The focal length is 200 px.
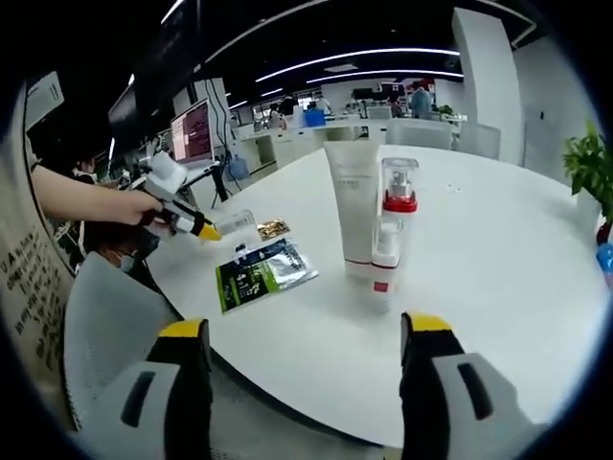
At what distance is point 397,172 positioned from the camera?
180 millimetres

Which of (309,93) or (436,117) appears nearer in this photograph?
(436,117)

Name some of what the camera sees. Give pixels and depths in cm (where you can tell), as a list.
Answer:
- clear pump bottle (393, 225)
- green-and-black sachet (261, 273): 32.0 cm
- small gold packet (273, 228): 43.9 cm
- round white worktop (498, 259)
- tall white tube (352, 196): 21.5 cm

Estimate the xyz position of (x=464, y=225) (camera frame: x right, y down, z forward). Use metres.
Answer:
(0.326, -0.008, 0.317)

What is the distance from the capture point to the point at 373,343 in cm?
19.0

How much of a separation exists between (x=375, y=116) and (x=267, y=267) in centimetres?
332.5

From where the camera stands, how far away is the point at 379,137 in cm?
202.7

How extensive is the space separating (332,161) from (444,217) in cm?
31.2

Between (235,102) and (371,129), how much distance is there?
4244 millimetres

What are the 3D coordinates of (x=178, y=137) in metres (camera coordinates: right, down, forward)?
(-0.533, -0.391, 0.666)

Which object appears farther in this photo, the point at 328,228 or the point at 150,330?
the point at 328,228

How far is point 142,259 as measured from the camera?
457 mm

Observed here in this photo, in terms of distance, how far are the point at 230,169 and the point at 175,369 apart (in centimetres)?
359.7

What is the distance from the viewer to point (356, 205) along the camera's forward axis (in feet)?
0.715

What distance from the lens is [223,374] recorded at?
18.9cm

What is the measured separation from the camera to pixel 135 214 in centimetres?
25.4

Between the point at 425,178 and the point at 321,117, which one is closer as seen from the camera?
the point at 425,178

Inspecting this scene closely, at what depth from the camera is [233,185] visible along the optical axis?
3.176 meters
